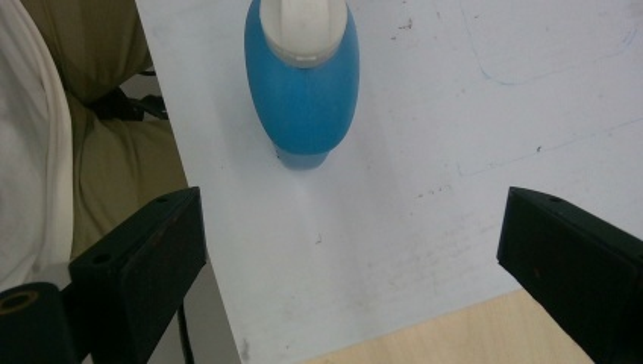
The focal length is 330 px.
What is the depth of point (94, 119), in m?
0.447
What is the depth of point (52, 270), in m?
0.417
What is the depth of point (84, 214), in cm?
39.7
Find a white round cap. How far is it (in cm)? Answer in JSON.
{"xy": [302, 23], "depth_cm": 12.3}
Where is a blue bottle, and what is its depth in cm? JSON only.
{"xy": [302, 49], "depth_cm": 12.7}
